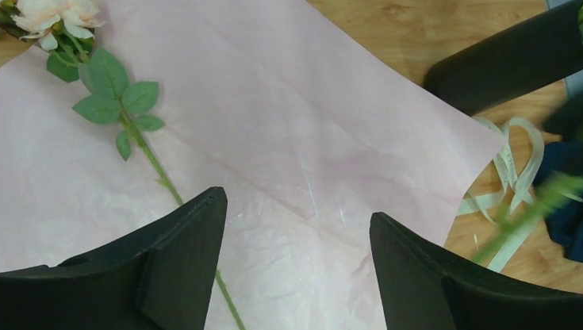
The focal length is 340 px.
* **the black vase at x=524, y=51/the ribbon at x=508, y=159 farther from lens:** The ribbon
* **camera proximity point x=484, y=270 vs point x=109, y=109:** Point x=484, y=270
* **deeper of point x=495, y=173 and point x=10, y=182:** Point x=495, y=173
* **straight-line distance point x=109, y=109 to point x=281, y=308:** 29.8 cm
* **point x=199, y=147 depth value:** 41.1 cm
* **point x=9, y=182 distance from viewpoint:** 34.6 cm
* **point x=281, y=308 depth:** 41.2 cm
